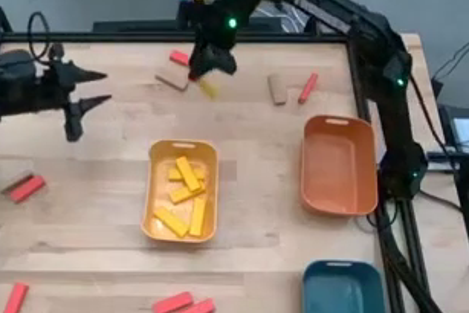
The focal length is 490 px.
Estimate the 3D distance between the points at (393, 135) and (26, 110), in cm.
64.2
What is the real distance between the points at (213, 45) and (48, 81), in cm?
29.3
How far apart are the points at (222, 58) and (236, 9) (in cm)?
8.8
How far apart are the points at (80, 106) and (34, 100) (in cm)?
8.1
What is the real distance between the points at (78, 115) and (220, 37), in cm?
28.3
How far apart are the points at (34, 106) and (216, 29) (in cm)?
34.3
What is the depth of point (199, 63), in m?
0.850
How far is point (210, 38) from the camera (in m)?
0.832
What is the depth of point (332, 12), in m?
0.698
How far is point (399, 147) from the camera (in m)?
0.863
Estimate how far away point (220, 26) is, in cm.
80.8
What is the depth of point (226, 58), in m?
0.772
